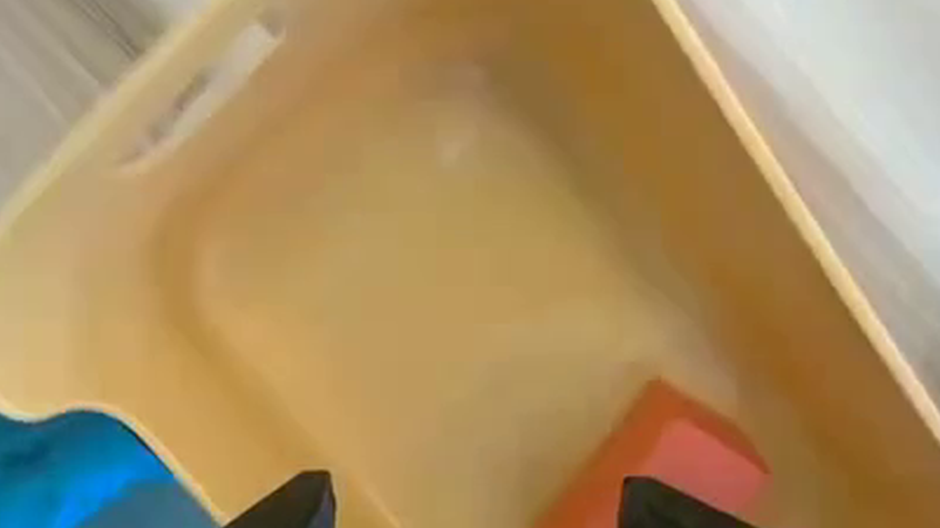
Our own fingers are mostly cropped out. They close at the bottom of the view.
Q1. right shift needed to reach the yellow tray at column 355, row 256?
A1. no

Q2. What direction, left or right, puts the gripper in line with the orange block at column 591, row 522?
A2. right

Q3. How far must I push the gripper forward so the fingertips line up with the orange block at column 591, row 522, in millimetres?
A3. 73mm

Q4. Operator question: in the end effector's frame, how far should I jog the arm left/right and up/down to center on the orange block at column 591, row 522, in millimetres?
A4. right by 36mm, down by 47mm

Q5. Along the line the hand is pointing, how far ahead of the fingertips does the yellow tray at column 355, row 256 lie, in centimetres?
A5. 11.0cm

